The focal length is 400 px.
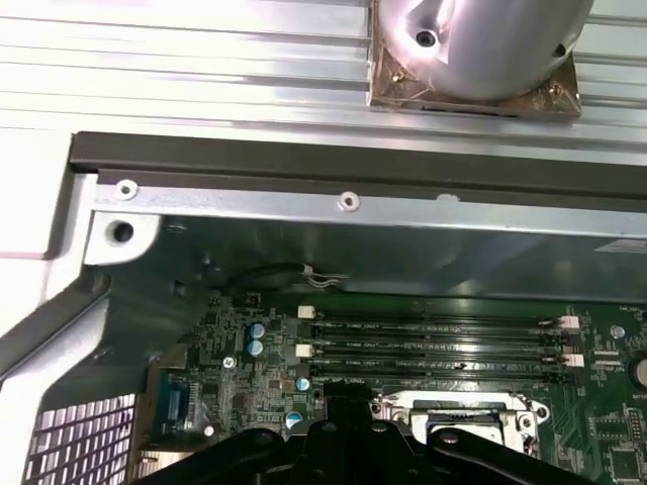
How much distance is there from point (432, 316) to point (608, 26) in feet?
0.97

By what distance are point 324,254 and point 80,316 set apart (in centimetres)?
9.8

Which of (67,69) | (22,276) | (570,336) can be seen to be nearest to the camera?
(22,276)

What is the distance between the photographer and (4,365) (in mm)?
89

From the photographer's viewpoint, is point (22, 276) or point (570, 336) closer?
point (22, 276)

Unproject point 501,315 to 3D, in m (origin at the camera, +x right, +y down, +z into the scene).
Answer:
(0.107, 0.041, 0.239)

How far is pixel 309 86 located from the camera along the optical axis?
0.998 ft

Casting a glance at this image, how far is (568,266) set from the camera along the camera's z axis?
16.5 cm

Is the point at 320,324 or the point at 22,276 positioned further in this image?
the point at 320,324

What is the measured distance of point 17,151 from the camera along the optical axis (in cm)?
8.9

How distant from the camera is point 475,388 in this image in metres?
0.23

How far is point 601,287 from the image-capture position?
0.20 m

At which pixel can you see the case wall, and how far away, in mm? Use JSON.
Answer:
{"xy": [334, 202], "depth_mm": 93}

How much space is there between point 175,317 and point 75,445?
0.175ft

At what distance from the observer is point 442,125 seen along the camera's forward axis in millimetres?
301

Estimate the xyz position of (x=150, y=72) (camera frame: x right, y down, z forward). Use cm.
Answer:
(-12.6, -12.8, 28.9)

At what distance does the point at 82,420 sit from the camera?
0.14 metres

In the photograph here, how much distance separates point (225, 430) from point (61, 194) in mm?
170
